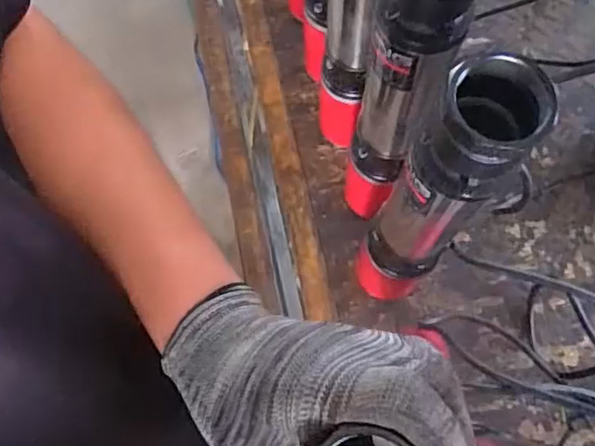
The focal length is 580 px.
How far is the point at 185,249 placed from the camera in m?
0.348

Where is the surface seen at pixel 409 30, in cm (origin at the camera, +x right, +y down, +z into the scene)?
(7.2, -12.5, 36.8)

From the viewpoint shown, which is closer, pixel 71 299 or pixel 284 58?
pixel 71 299

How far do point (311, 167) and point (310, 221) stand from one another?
73 mm

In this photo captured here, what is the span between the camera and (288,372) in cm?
27.4

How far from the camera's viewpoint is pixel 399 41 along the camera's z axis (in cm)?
37.8

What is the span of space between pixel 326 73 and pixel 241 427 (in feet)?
1.392

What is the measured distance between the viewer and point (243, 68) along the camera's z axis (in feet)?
4.774

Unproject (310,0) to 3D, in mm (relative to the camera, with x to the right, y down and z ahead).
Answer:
(15, -252, 639)

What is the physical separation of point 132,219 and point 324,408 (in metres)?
0.164

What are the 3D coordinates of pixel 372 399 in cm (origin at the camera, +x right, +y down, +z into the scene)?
(3.1, 7.2, 24.8)

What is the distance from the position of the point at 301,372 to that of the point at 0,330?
129mm

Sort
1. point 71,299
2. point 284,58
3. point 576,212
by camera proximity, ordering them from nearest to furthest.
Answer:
1. point 71,299
2. point 576,212
3. point 284,58

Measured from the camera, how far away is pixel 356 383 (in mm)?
254

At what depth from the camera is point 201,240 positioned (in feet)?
1.148

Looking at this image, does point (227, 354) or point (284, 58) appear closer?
point (227, 354)

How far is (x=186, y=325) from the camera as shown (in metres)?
0.320

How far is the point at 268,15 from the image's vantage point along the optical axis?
820 millimetres

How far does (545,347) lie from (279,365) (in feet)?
1.667

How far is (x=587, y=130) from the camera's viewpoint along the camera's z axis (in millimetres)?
755

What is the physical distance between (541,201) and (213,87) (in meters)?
0.454

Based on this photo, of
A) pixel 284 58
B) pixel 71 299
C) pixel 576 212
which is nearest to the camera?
pixel 71 299
